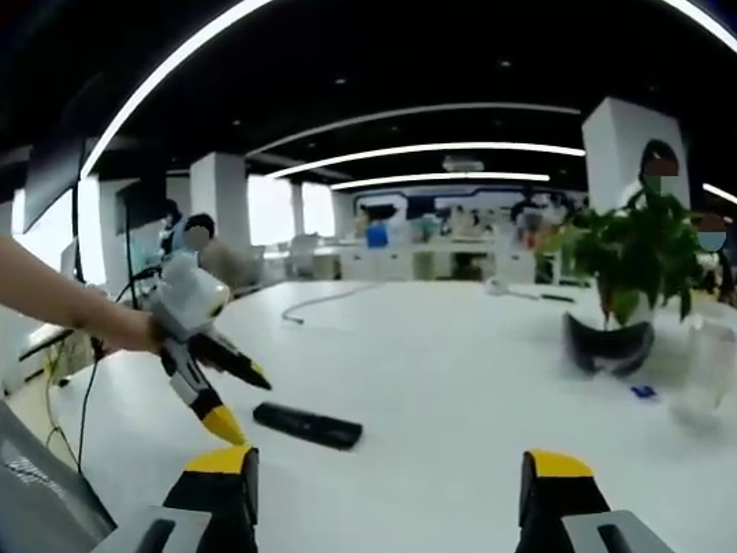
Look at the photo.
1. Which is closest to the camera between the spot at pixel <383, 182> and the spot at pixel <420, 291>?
spot at pixel <420, 291>
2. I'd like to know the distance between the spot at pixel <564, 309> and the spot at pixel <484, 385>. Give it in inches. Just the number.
19.4
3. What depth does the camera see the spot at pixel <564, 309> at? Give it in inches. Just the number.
26.7
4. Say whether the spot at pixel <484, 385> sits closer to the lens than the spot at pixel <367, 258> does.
Yes
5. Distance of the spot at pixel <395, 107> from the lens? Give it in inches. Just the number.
123.4
